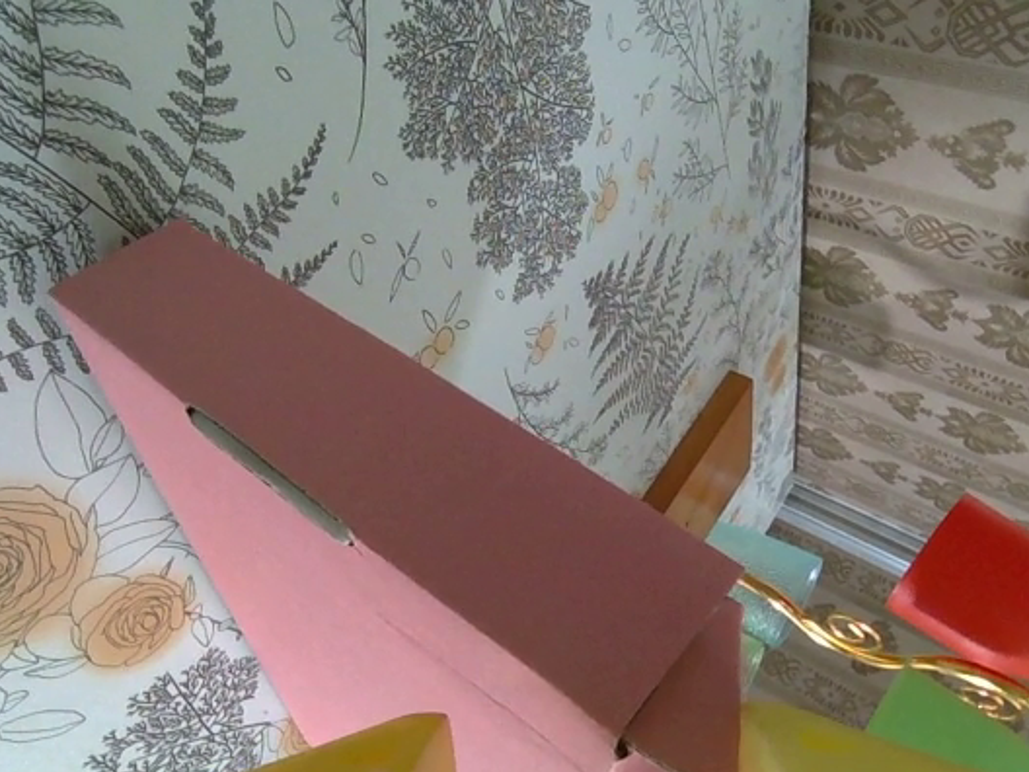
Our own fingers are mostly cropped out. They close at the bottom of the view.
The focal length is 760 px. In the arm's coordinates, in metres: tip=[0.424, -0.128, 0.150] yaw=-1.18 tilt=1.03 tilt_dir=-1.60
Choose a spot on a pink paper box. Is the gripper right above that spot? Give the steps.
Pink paper box: at (410, 556)
Spot straight below the gripper: (373, 610)
Error right in the picture: about 0.003 m
Error up in the picture: about 0.014 m
Picture right, in the arm's axes = (cos(yaw), sin(yaw)) = (cos(-1.18), sin(-1.18)) = (0.381, -0.925)
Picture up, in the arm's axes = (-sin(yaw), cos(yaw)) = (0.925, 0.381)
Move = error right * picture right + error up * picture up = 0.003 * (0.381, -0.925) + 0.014 * (0.925, 0.381) = (0.014, 0.003) m
Goal = tip + move = (0.424, -0.128) + (0.014, 0.003) = (0.438, -0.125) m
Length of the move = sqrt(0.014^2 + 0.003^2) = 0.014 m
Lined up (within 0.02 m)? 0.014 < 0.02, so yes
